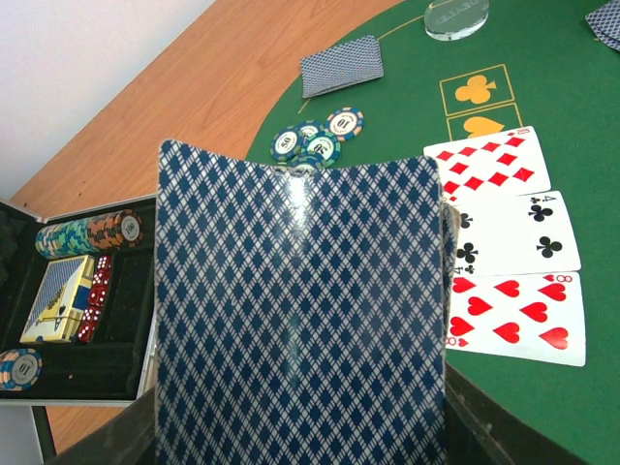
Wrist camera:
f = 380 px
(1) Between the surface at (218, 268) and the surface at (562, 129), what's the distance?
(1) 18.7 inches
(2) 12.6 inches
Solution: (2) 12.6 inches
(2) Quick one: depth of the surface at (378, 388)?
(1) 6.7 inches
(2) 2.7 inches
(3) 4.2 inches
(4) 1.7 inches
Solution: (2) 2.7 inches
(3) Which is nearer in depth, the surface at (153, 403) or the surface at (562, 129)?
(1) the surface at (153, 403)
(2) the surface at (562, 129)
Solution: (1) the surface at (153, 403)
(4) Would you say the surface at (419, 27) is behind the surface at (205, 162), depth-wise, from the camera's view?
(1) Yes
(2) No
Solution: (1) Yes
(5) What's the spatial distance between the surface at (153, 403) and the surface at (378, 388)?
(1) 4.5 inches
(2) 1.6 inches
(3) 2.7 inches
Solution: (2) 1.6 inches
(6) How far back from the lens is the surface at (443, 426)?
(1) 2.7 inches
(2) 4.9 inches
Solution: (1) 2.7 inches
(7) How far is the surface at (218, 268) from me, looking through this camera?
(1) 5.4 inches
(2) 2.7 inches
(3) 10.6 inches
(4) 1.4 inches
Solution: (2) 2.7 inches
